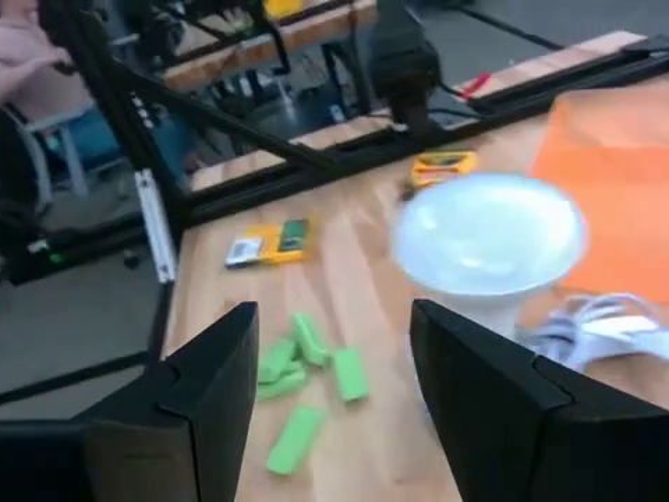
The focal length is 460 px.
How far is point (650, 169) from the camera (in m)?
0.47
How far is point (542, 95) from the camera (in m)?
0.63
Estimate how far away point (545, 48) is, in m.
2.81
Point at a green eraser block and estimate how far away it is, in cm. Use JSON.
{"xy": [294, 444], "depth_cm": 34.1}
